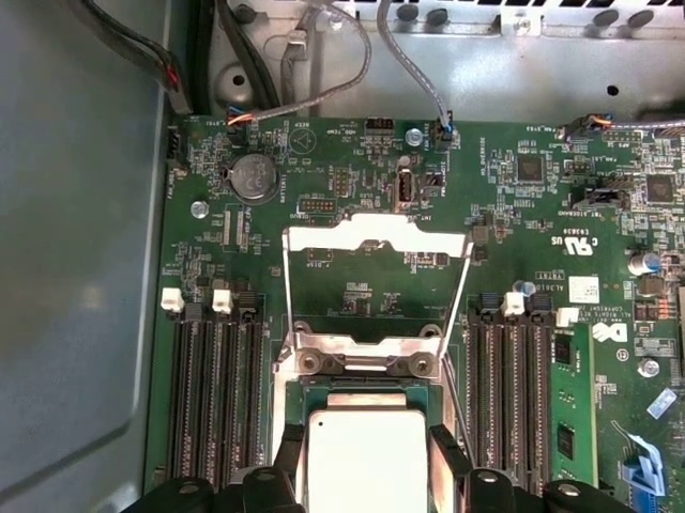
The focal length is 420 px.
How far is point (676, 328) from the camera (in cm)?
18.0
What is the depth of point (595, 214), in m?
0.19
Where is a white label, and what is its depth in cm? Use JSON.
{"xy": [583, 288], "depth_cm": 18.2}
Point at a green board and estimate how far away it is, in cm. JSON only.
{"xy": [505, 187], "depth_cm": 18.7}
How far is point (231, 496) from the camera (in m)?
0.10
